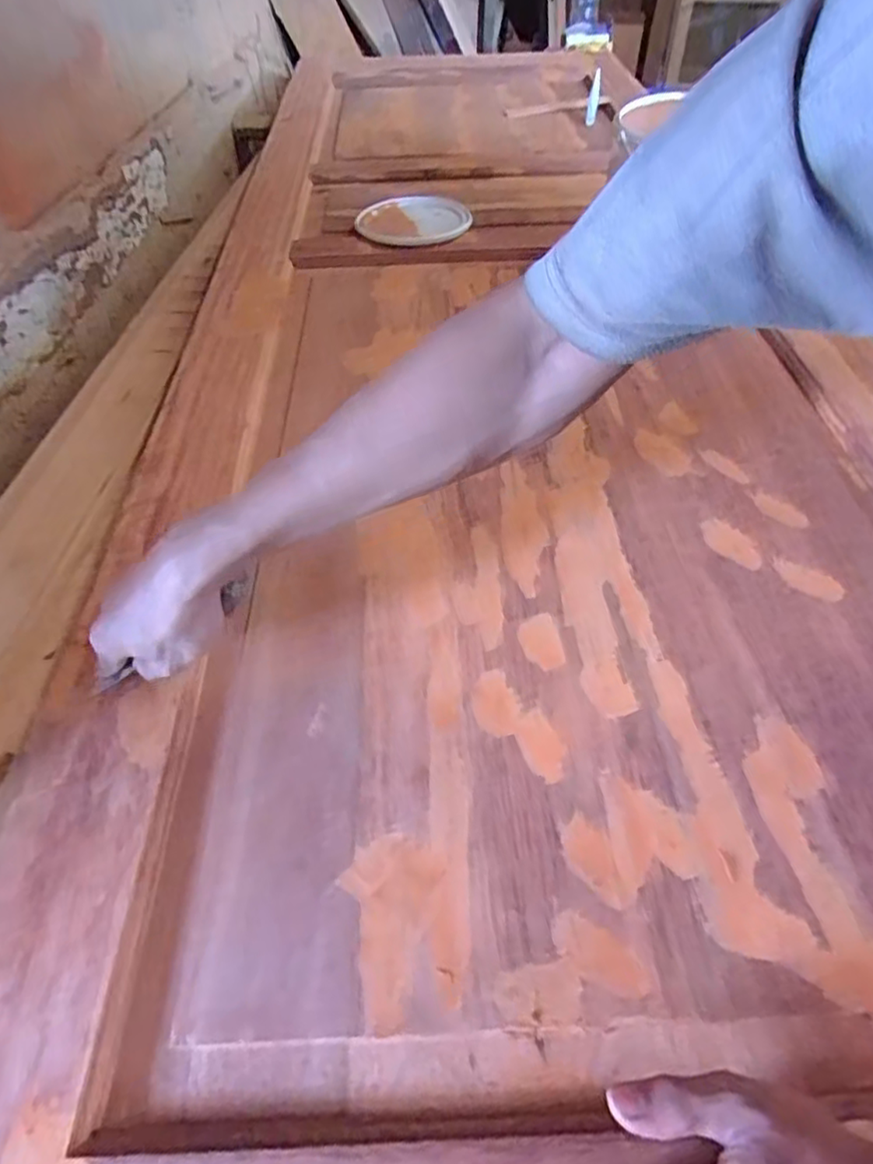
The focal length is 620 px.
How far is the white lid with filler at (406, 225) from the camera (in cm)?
97.1
